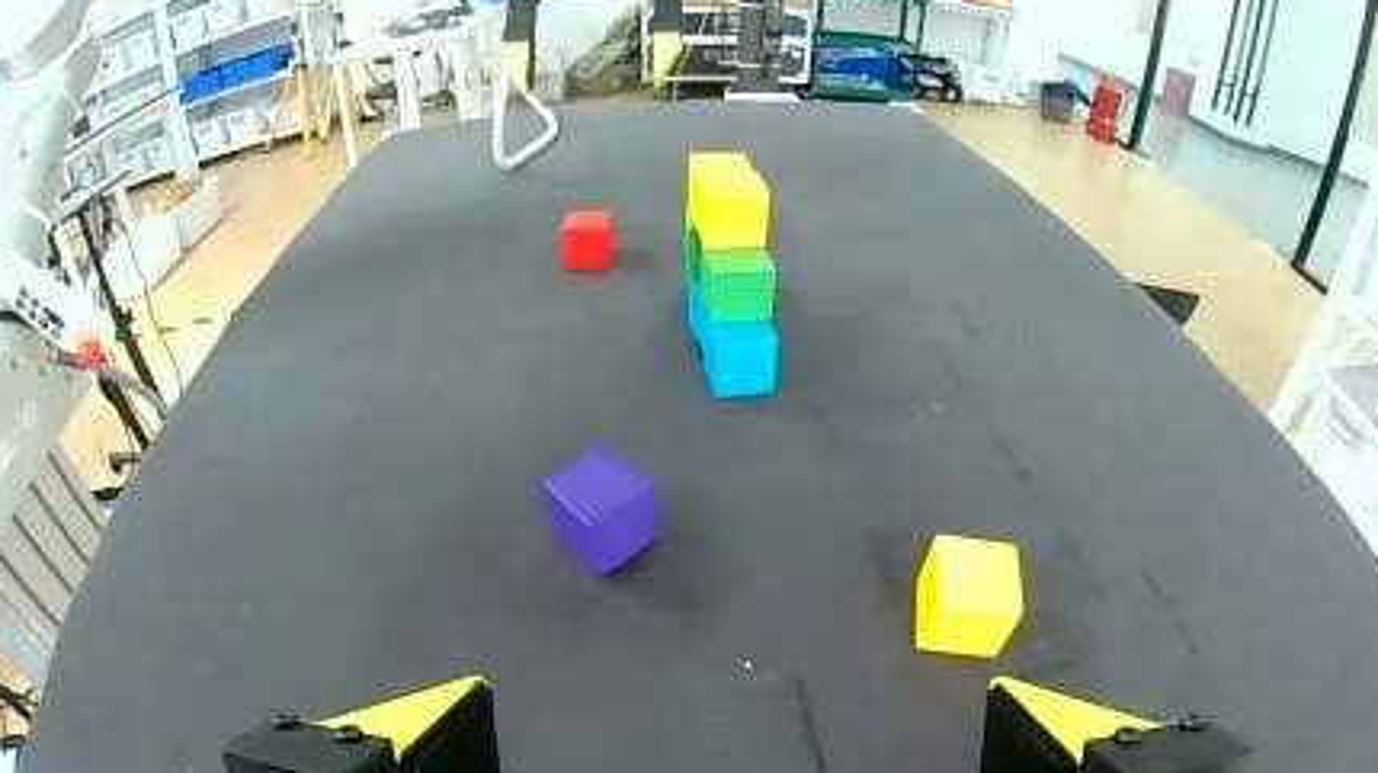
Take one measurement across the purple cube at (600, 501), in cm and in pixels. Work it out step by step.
Actual size ≈ 4.1 cm
Endpoints: (577, 459), (631, 557)
Size in pixels = √((631 - 577)² + (557 - 459)²) = 112 px
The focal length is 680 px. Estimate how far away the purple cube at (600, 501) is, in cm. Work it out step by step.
Distance from the camera = focal length · actual size / size in pixels = 680 · 4.1 / 112 = 24.9 cm
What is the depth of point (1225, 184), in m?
2.965
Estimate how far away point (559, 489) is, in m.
0.231
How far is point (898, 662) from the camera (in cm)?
21.9
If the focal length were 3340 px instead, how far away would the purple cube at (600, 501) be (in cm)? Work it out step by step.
Distance from the camera = focal length · actual size / size in pixels = 3340 · 4.1 / 112 = 122.3 cm
